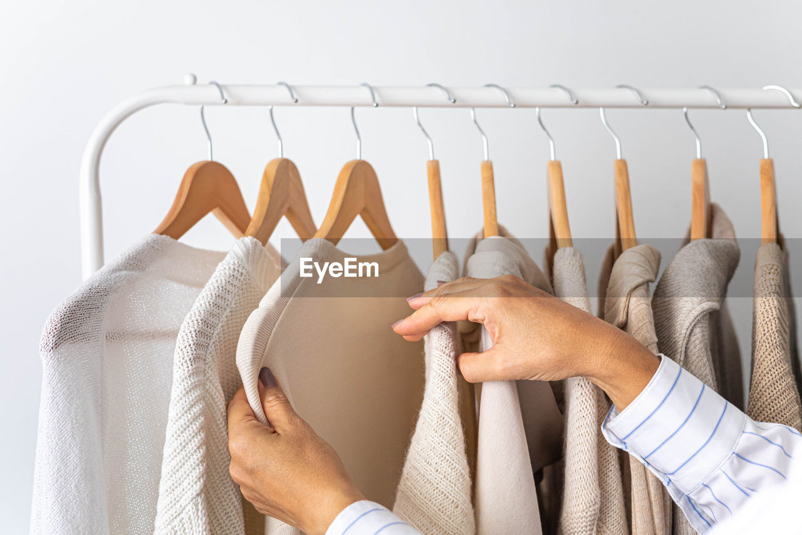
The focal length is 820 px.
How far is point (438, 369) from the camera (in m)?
0.661
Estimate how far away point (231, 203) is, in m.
0.865
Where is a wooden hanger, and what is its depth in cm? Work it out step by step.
Pixel: (358, 198)
Edge pixels: (335, 243), (363, 83)
Span in the image = √((363 - 335)² + (243 - 83)²) = 162 px
True span ≈ 16.6 cm
Depth = focal length · true span / span in the image = 820 · 16.6 / 162 = 84.0 cm
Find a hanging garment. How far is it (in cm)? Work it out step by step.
Pixel: (700, 317)
Edge pixels: (690, 534), (712, 203)
Span in the image = √((712 - 690)² + (534 - 203)²) = 332 px
True span ≈ 30.7 cm
Depth = focal length · true span / span in the image = 820 · 30.7 / 332 = 75.8 cm
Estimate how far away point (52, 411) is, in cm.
59.4
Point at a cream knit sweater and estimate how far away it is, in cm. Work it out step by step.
Pixel: (112, 389)
Edge pixels: (74, 531), (153, 234)
Span in the image = √((153 - 74)² + (531 - 234)²) = 307 px
True span ≈ 25.6 cm
Depth = focal length · true span / span in the image = 820 · 25.6 / 307 = 68.4 cm
